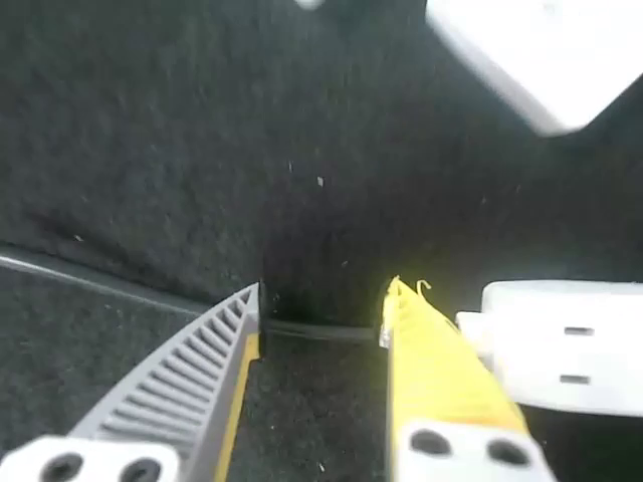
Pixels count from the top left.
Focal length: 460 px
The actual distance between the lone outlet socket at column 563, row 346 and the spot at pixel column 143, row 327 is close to 0.108 m.
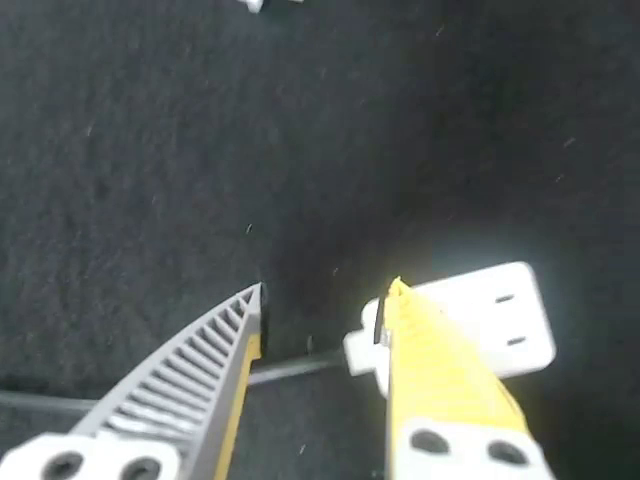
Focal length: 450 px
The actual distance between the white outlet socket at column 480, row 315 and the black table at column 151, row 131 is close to 0.129 m.
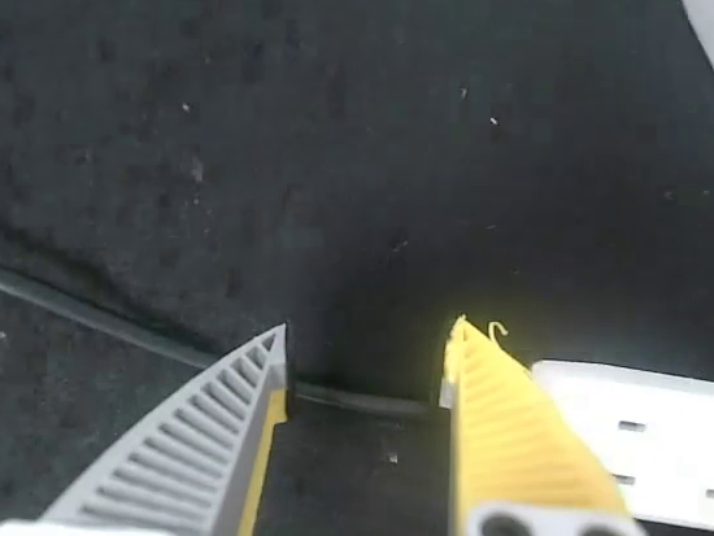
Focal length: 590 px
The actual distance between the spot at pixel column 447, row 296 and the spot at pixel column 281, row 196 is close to 0.044 m.
